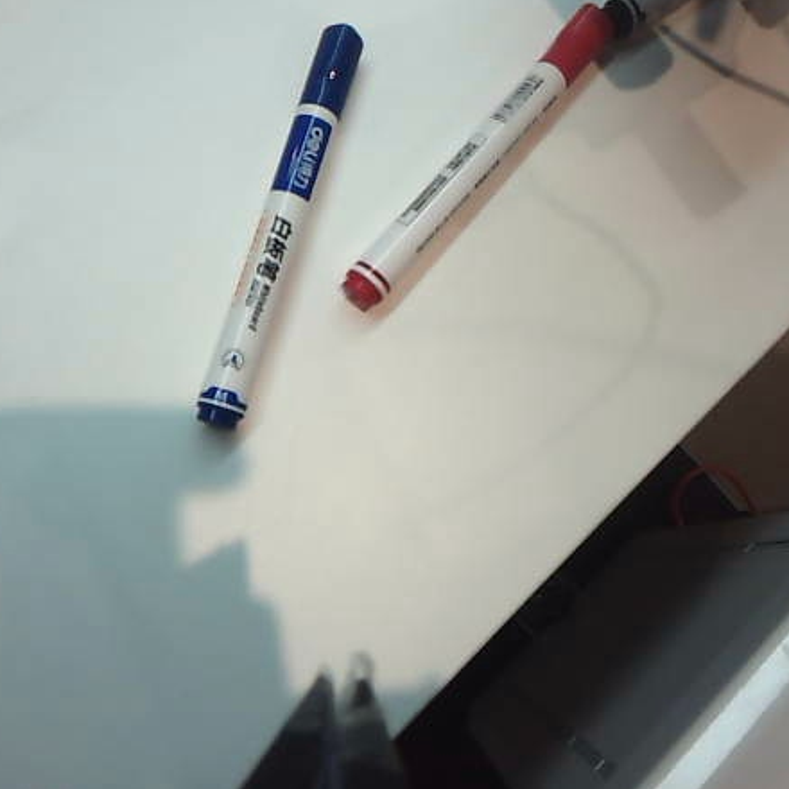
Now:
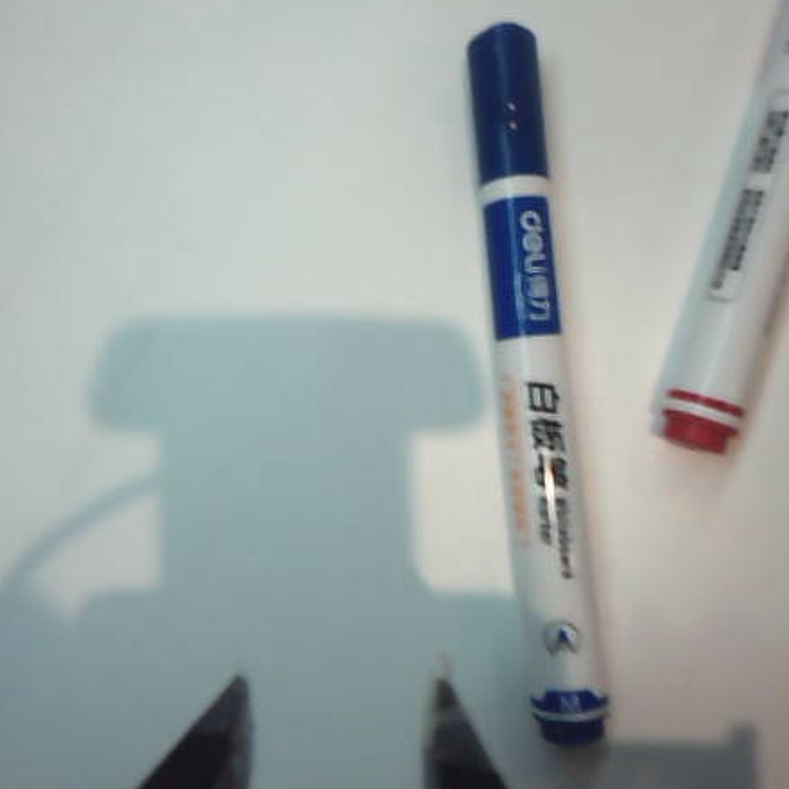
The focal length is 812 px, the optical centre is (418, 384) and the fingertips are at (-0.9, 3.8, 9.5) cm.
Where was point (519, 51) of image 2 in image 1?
[350, 41]
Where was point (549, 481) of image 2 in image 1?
[265, 273]
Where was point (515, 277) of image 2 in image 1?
[297, 159]
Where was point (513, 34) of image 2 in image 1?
[350, 32]
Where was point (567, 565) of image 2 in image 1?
[254, 323]
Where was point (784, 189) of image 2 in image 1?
[457, 182]
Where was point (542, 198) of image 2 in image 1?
[329, 125]
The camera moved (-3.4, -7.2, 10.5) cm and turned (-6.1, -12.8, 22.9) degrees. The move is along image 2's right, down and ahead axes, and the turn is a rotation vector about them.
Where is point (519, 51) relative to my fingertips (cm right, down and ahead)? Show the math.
Match in image 1: (350, 41)
Lens distortion: small
Without the rotation = (350, 41) rotated by (6.1, 12.8, -22.9) degrees = (377, -39)
Parallax in x = 377 − 519 = -142 px
Pixels from centre = 377 − 418 = -41 px
Depth = (focal length × move right − pixels from centre × move ahead) ÷ parallax = (812 × (-3.4) − (-41) × 10.5) ÷ (-142) = (-2760.8 − (-430.5)) ÷ (-142) = -2330.3 ÷ (-142) = 16.4 cm
Right of the camera = (x − centre x) × depth ÷ focal length = (519 − 418) × 16.4 ÷ 812 = 2.0 cm
Down from the camera = (y − centre y) × depth ÷ focal length = (51 − 384) × 16.4 ÷ 812 = -6.7 cm
Offset = (right, down, depth) − fingertips = (2.0, -6.7, 16.4) − (-0.9, 3.8, 9.5) = (2.9, -10.5, 6.9) cm
Between the fingers? no
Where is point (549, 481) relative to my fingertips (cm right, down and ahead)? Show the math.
Match in image 1: (265, 273)
Lens distortion: small
Without the rotation = (265, 273) rotated by (6.1, 12.8, -22.9) degrees = (395, 222)
Parallax in y = 222 − 481 = -259 px
Pixels from centre = 222 − 384 = -162 px
Depth = (focal length × move down − pixels from centre × move ahead) ÷ parallax = (812 × (-7.2) − (-162) × 10.5) ÷ (-259) = (-5846.4 − (-1701)) ÷ (-259) = -4145.4 ÷ (-259) = 16.0 cm
Right of the camera = (x − centre x) × depth ÷ focal length = (549 − 418) × 16.0 ÷ 812 = 2.6 cm
Down from the camera = (y − centre y) × depth ÷ focal length = (481 − 384) × 16.0 ÷ 812 = 1.9 cm
Offset = (right, down, depth) − fingertips = (2.6, 1.9, 16.0) − (-0.9, 3.8, 9.5) = (3.5, -1.9, 6.5) cm
Between the fingers? no
